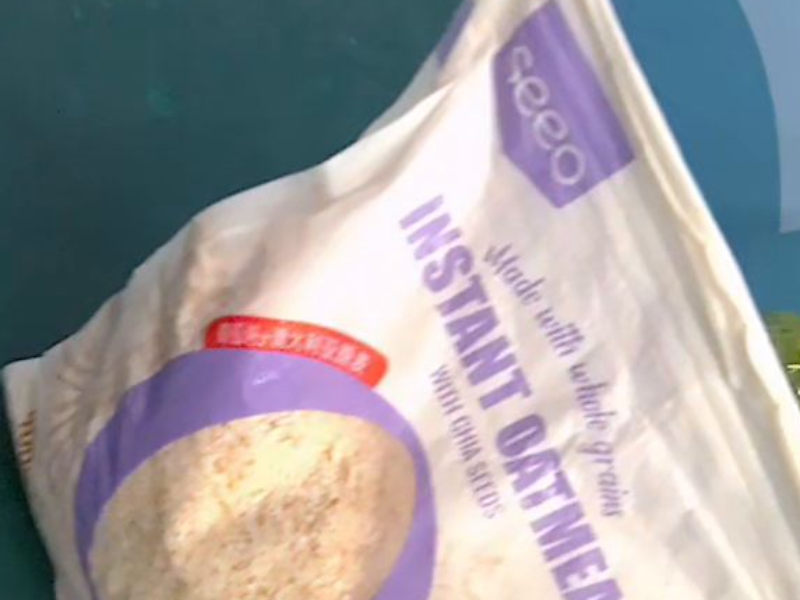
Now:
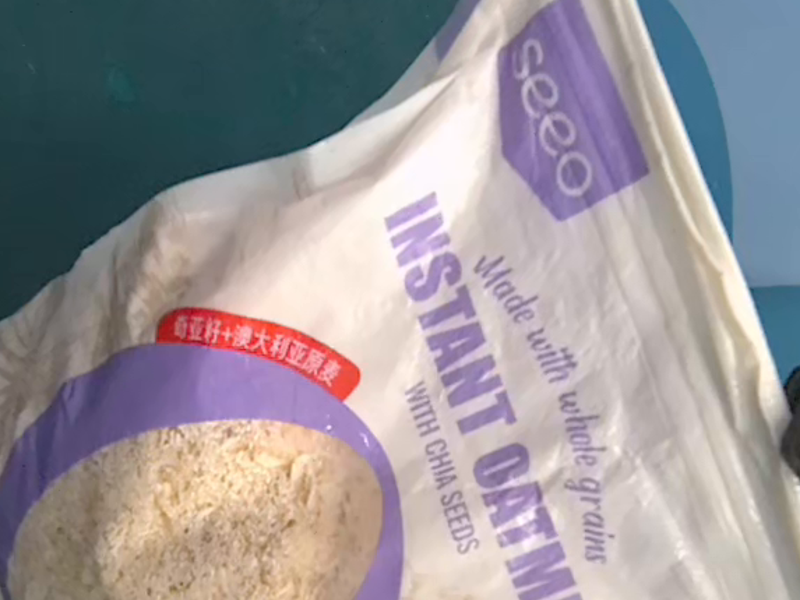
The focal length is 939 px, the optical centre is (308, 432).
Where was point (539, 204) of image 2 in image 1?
[538, 194]
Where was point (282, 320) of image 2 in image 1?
[314, 319]
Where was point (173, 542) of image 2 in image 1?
[232, 525]
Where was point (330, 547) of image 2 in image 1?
[371, 521]
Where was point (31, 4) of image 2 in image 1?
[74, 38]
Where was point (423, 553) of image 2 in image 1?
[454, 520]
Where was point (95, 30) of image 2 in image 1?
[135, 54]
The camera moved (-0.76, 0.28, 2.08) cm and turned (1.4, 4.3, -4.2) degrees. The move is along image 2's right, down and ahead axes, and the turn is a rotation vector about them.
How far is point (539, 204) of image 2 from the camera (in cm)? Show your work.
Match in image 1: (538, 194)
Lens distortion: small, but non-square pixels can throw off triangulation
Depth by eye ≈ 16.7 cm
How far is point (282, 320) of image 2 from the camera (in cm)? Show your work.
Match in image 1: (314, 319)
Lens distortion: small
With the camera's turn undone = (314, 319) rotated by (-1.4, -4.3, 4.2) degrees = (251, 340)
Shift in x = 251 − 282 = -31 px
Pixels from centre = 251 − 308 = -57 px
Depth = (focal length × move right − pixels from centre × move ahead) / shift = (939 × (-0.76) − (-57) × 2.08) / (-31) = (-713.64 − (-118.56)) / (-31) = -595.08 / (-31) = 19.2 cm
